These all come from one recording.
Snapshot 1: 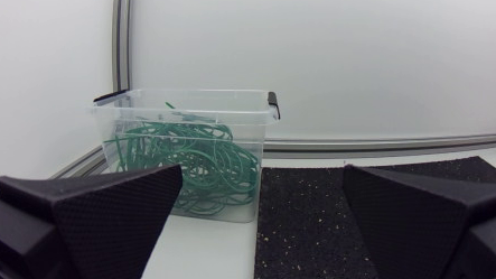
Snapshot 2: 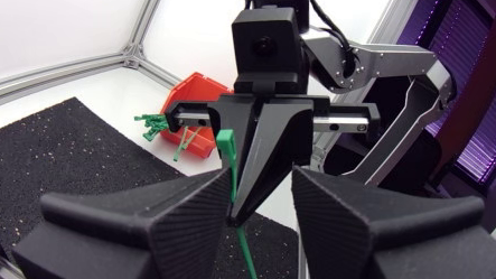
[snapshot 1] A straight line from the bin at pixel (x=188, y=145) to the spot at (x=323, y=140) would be 40.3 centimeters long.
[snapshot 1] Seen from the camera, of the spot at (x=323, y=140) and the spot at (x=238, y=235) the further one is the spot at (x=323, y=140).
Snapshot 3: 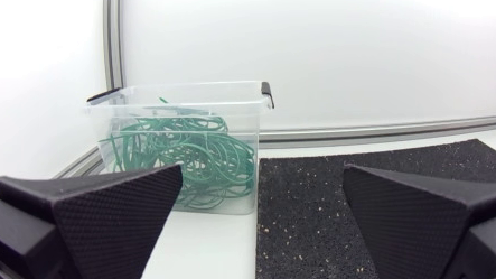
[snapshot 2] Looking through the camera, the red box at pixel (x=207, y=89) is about 70.6 centimeters away.
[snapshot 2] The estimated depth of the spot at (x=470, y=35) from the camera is 177.1 centimeters.
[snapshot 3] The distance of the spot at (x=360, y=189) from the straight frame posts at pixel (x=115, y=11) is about 67.0 centimeters.
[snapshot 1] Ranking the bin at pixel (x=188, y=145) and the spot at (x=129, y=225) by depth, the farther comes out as the bin at pixel (x=188, y=145).
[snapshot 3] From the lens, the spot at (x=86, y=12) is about 46.1 centimeters away.
